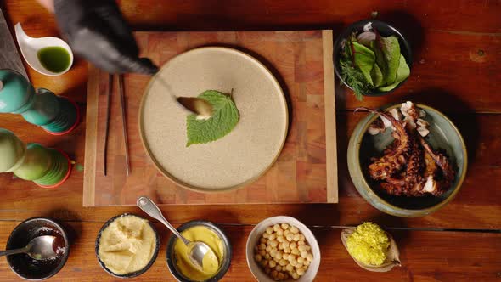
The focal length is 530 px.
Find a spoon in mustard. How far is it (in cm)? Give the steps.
Pixel: (191, 245)
Endpoints: (137, 198), (218, 263)
Span in pixels = sqrt((218 - 137)^2 + (263 - 198)^2) = 104 px
True span ≈ 18.7 cm
Depth = focal length * true span / span in pixels = 530 * 18.7 / 104 = 95.3 cm
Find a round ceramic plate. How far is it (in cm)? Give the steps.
Pixel: (234, 145)
Endpoints: (141, 133), (285, 108)
Span in pixels = sqrt((285 - 141)^2 + (133 - 108)^2) = 146 px
True span ≈ 26.9 cm
Depth = focal length * true span / span in pixels = 530 * 26.9 / 146 = 97.7 cm
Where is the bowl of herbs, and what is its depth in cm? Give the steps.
Pixel: (372, 58)
Endpoints: (338, 36), (406, 79)
Span in pixels = sqrt((406 - 338)^2 + (79 - 36)^2) = 80 px
True span ≈ 14.6 cm
Depth = focal length * true span / span in pixels = 530 * 14.6 / 80 = 96.7 cm
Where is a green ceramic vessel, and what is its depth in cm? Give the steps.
Pixel: (381, 140)
Endpoints: (350, 172), (466, 155)
Span in pixels = sqrt((466 - 350)^2 + (172 - 155)^2) = 117 px
True span ≈ 20.9 cm
Depth = focal length * true span / span in pixels = 530 * 20.9 / 117 = 94.7 cm
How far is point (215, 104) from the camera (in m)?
0.959
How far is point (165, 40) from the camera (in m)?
0.990
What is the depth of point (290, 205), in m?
0.989
